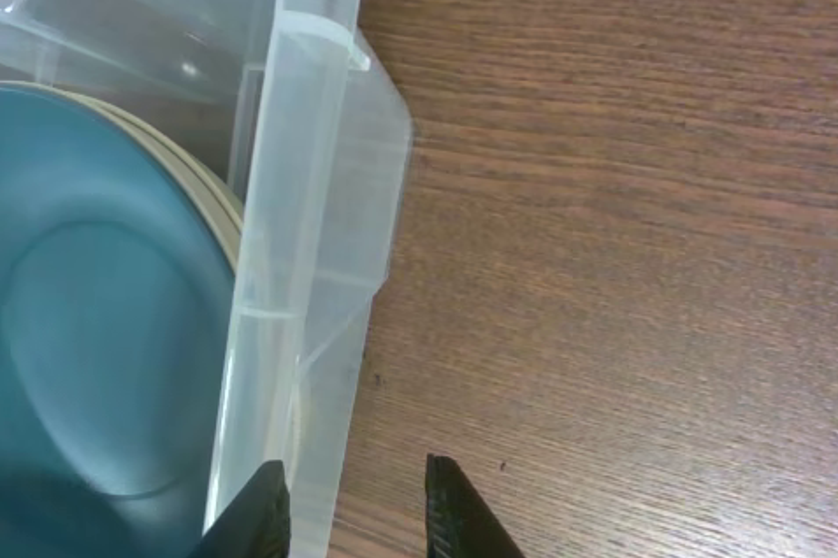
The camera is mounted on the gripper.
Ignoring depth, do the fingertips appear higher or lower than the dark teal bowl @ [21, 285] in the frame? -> Lower.
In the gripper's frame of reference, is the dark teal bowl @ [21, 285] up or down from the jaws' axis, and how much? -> Down: 3.2 cm.
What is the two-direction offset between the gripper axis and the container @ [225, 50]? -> Left: 4.8 cm, up: 6.1 cm.
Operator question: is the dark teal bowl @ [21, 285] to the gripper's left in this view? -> Yes.
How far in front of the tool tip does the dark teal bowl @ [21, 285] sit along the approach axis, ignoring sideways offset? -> 15.0 cm.
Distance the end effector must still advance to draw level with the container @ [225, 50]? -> 17.5 cm.
